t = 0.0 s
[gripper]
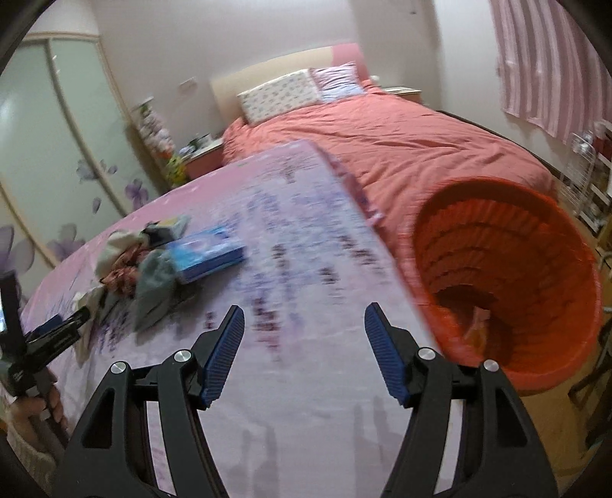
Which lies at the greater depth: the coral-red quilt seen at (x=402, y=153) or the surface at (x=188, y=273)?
coral-red quilt seen at (x=402, y=153)
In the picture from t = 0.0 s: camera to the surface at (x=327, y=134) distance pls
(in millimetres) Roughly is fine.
1162
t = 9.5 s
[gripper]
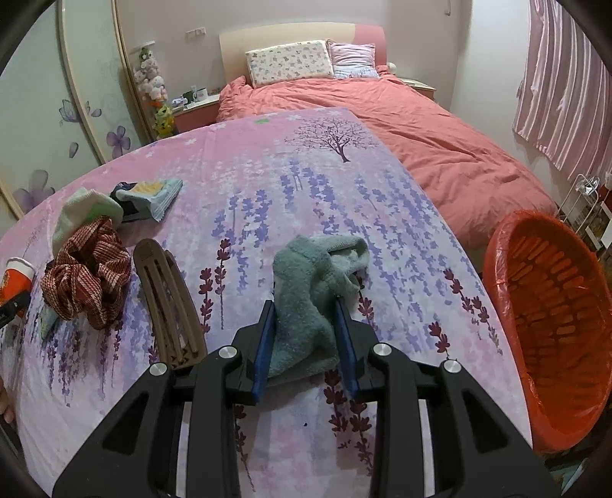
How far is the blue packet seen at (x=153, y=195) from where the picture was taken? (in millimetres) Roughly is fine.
172
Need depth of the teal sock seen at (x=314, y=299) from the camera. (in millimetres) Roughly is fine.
112
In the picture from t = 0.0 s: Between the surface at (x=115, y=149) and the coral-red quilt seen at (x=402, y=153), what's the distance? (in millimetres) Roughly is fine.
2022
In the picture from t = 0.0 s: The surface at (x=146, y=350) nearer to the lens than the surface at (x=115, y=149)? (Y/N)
Y.
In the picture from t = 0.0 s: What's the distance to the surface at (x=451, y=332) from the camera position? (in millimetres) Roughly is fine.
126
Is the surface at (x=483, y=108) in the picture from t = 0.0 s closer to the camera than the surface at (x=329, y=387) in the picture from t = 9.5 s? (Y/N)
N.
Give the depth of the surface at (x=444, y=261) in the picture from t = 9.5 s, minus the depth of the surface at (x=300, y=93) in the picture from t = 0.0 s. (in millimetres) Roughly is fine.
-1521
